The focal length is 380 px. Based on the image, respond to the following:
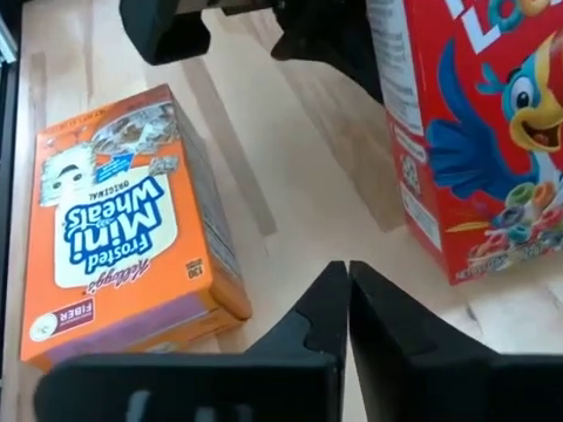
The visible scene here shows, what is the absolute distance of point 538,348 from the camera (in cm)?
13.0

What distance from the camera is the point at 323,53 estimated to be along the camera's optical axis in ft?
0.537

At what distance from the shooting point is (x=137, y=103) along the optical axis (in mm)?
195

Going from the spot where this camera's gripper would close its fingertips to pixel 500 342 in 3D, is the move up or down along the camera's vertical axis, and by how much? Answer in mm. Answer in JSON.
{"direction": "down", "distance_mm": 30}

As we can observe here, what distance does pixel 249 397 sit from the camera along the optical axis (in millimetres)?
34

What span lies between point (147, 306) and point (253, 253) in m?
0.059

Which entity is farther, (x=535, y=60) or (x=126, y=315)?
(x=126, y=315)

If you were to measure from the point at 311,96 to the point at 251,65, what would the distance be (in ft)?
0.192

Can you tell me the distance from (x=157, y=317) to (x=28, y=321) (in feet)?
0.152

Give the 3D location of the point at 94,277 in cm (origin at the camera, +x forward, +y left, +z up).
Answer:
(14.5, 6.8, -2.4)

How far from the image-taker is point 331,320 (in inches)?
2.71

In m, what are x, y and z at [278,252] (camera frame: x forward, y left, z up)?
(0.178, 0.001, -0.019)

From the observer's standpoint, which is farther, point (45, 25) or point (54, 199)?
point (45, 25)

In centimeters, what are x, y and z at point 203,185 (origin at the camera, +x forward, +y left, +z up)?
(17.7, 3.5, 1.1)

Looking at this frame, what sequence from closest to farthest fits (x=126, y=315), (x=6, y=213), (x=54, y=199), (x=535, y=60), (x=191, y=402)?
(x=191, y=402)
(x=535, y=60)
(x=126, y=315)
(x=54, y=199)
(x=6, y=213)

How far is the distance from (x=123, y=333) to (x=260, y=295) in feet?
0.185

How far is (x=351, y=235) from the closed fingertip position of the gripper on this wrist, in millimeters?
68

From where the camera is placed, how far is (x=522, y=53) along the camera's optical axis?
0.098 metres

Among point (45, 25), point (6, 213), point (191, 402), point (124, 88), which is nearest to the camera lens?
point (191, 402)

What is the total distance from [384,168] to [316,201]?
3.9 cm

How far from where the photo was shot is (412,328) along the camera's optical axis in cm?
6.5

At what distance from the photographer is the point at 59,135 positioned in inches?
7.68

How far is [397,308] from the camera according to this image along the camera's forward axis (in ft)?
0.239

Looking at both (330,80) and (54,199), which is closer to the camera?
(54,199)

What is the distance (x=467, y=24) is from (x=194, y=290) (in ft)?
0.377

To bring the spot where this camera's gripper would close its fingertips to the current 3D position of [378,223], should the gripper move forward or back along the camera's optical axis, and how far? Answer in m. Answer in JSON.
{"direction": "forward", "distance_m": 0.067}

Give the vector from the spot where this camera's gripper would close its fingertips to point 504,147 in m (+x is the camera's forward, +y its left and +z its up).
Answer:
(0.002, -0.048, 0.039)
